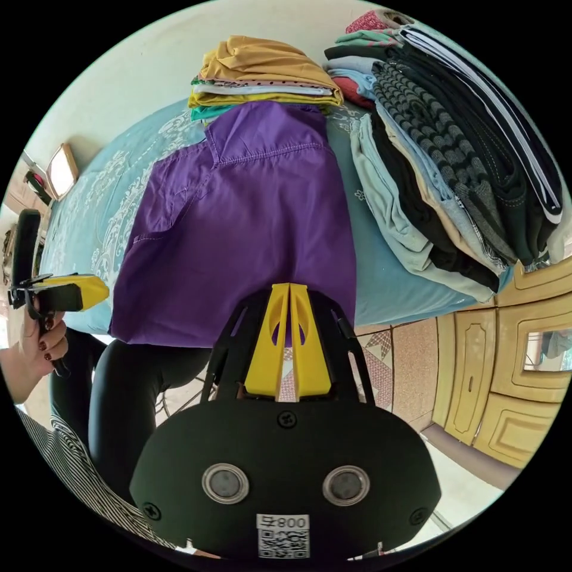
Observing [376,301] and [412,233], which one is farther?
[376,301]

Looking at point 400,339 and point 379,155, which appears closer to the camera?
point 379,155

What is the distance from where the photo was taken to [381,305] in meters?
0.17

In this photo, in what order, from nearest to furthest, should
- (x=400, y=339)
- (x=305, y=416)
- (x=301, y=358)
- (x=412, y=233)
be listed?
(x=305, y=416) → (x=301, y=358) → (x=412, y=233) → (x=400, y=339)

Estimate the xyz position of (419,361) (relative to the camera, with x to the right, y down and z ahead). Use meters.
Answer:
(0.577, 0.306, 0.561)

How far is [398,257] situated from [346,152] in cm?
18.8

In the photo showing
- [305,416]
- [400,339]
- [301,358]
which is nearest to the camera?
[305,416]

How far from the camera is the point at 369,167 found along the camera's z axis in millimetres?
163

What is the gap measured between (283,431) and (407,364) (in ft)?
2.54

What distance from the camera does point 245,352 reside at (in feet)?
0.24

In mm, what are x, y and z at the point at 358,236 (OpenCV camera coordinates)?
(77, -61, 169)

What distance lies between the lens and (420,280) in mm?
162

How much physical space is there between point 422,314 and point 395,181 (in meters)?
0.18

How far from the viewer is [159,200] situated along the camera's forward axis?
0.19 m

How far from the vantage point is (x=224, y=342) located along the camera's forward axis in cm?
7.6

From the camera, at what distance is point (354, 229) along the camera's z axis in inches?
6.74

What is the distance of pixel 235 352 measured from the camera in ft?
0.24

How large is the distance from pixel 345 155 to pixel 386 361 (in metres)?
0.69

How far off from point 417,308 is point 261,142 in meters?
0.29

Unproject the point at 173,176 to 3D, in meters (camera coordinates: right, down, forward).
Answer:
(-0.180, -0.179, 0.188)

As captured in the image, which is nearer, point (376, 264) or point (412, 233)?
point (412, 233)

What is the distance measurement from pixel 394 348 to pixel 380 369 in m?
0.10

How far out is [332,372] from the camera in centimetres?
6.5
